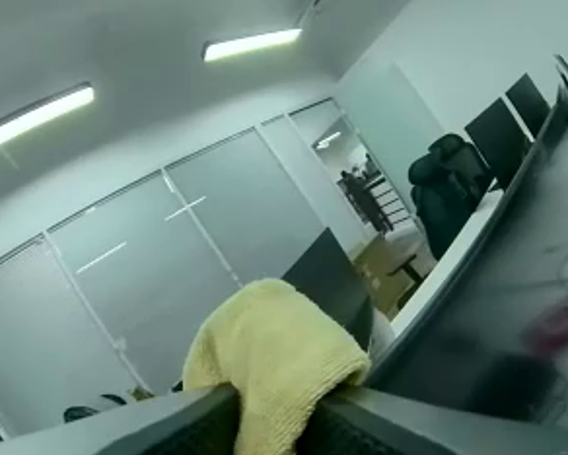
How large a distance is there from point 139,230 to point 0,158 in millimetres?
1501

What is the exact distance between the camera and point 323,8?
3632 millimetres

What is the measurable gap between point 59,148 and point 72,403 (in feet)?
7.39

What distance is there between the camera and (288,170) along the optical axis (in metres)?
3.29

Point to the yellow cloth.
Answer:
(269, 356)

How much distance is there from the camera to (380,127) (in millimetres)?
3885

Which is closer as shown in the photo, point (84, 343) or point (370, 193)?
point (84, 343)

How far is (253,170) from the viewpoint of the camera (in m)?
3.08

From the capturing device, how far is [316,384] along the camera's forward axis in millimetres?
82

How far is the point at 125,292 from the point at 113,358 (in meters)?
0.56

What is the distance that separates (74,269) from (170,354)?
3.568 feet

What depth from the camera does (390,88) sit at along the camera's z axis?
3.54 m

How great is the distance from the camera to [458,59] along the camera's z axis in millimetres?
2864

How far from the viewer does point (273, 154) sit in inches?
127.94

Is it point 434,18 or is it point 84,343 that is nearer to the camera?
point 84,343

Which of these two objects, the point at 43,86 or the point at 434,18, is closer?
the point at 43,86

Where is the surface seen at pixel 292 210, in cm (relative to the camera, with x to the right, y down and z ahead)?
(9.5, -17.9, 315.9)

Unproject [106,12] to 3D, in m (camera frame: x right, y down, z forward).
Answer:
(-1.499, -1.914, 1.979)
